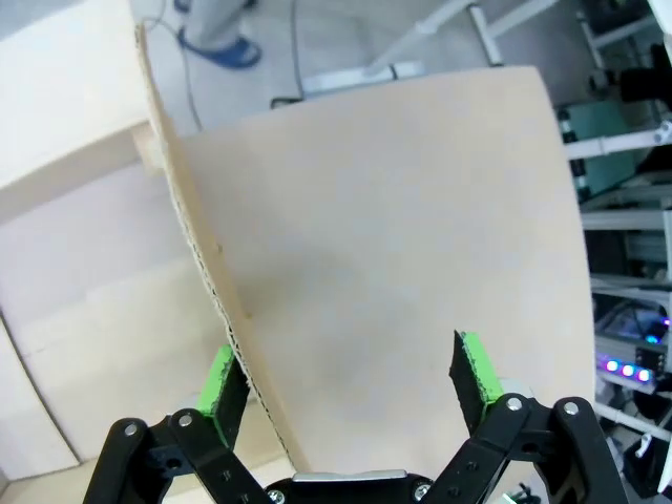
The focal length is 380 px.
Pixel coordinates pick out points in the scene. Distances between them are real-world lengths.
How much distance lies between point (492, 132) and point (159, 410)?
0.464 m

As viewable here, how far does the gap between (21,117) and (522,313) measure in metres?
0.548

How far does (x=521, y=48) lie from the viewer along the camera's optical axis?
1437 millimetres

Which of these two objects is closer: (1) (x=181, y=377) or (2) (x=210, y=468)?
(2) (x=210, y=468)

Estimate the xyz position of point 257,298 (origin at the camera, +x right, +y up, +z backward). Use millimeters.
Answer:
(-71, -35, -340)

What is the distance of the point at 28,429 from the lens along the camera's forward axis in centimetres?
26.7

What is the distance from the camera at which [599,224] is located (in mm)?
1298

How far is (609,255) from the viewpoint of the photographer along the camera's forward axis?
1521 millimetres

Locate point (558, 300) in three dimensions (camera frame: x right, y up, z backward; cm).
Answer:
(30.4, -5.6, -46.2)

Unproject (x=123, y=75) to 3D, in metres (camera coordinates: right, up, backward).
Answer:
(-0.150, 0.130, -0.218)

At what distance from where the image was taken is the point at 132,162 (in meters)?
0.291

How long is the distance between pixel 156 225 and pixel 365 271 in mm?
199

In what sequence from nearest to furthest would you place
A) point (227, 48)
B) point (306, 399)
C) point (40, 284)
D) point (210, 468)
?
point (210, 468)
point (40, 284)
point (306, 399)
point (227, 48)

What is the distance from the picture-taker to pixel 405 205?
1.242 feet

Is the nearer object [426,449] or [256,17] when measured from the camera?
[426,449]

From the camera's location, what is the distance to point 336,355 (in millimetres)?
367

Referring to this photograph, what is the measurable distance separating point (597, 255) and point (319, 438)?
1699mm

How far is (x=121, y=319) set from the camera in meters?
0.298

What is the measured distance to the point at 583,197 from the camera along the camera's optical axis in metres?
1.387

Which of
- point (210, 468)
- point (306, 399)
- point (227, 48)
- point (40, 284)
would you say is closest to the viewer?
point (210, 468)

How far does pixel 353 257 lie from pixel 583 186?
1.492m

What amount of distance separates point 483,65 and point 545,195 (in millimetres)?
1232

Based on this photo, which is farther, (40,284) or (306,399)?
(306,399)
